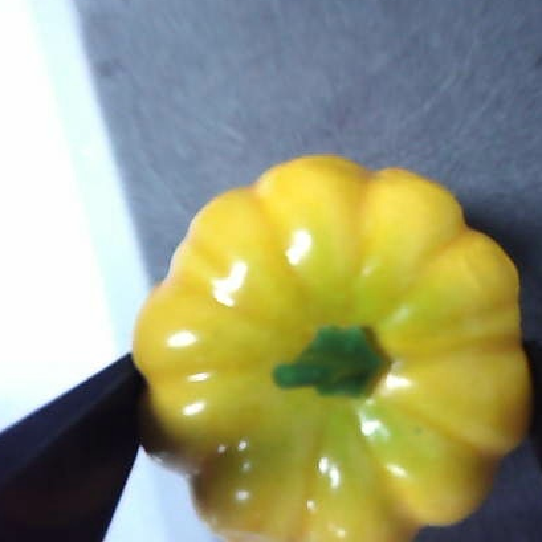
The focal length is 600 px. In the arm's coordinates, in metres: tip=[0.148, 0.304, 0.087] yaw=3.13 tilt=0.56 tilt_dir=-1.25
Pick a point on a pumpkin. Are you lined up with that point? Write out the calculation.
Pumpkin: pixel (337, 343)
Going straight down, the gripper lands at: (338, 365)
Gap right in the image ≈ 0.004 m
Gap up in the image ≈ 0.006 m
Image right, in the arm's axes = (cos(yaw), sin(yaw)) = (cos(3.13), sin(3.13)) = (-1.000, 0.012)
Image up, in the arm's axes = (-sin(yaw), cos(yaw)) = (-0.012, -1.000)
Move = gap right * image right + gap up * image up = 0.004 * (-1.000, 0.012) + 0.006 * (-0.012, -1.000) = (-0.004, -0.006) m
Goal = tip + move = (0.148, 0.304) + (-0.004, -0.006) = (0.144, 0.298) m
Distance to move = sqrt((-0.004)^2 + (-0.006)^2) = 0.007 m
Lined up (within 0.02 m)? 0.007 < 0.02, so yes
